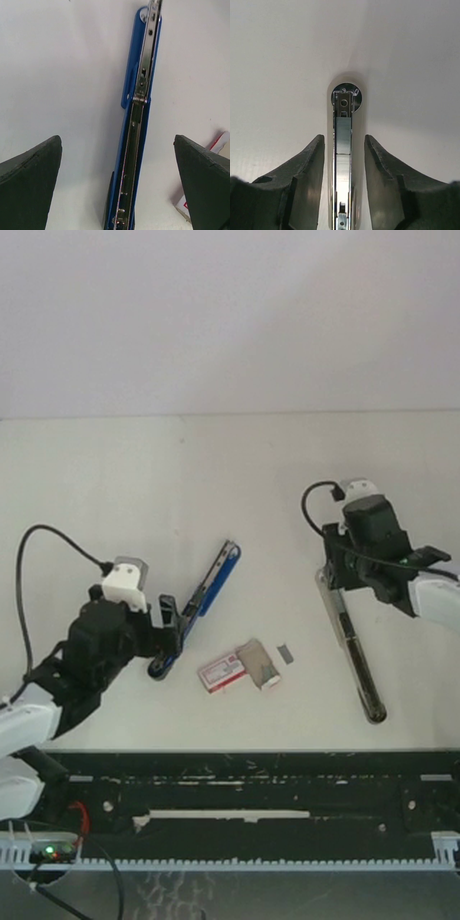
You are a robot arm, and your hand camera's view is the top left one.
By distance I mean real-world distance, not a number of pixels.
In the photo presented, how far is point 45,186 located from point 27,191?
0.023 meters

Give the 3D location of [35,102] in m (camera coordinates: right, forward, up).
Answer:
(-0.086, 0.226, 0.013)

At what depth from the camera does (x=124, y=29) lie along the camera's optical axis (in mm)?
274

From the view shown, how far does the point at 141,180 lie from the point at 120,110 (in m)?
0.081

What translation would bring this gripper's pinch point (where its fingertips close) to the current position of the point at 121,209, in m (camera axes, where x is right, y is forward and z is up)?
(0.004, 0.036, -0.067)

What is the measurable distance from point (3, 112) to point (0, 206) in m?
0.166

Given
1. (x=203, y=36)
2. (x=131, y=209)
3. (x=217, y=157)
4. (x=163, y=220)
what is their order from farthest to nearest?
(x=203, y=36), (x=163, y=220), (x=131, y=209), (x=217, y=157)

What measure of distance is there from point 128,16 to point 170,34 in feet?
0.207

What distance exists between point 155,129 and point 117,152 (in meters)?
0.053

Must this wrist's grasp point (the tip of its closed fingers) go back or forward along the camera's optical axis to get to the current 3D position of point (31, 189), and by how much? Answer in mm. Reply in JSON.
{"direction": "back", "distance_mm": 51}

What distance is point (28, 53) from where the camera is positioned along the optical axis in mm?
242

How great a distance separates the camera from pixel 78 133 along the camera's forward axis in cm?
22.4

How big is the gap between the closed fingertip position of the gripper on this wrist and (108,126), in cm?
8.3

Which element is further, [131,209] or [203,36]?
[203,36]

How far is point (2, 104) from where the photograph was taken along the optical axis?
0.220m

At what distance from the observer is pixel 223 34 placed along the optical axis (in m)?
0.301

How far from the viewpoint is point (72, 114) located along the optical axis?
22.9 cm

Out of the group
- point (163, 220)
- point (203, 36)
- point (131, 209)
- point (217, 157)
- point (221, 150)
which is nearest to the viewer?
point (217, 157)

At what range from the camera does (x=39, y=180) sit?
10.9 cm

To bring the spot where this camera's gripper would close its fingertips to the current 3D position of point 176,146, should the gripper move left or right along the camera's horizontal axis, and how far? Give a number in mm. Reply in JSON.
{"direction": "right", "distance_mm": 41}

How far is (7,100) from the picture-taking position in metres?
0.222

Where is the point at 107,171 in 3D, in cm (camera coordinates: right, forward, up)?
(-0.8, 21.7, -5.9)

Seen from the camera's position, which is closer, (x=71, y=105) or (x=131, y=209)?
(x=131, y=209)

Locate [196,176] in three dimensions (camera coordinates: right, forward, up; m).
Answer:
(0.043, 0.107, -0.032)

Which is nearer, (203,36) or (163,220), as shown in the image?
(163,220)

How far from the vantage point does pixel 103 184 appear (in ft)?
0.696

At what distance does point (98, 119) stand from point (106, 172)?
0.193ft
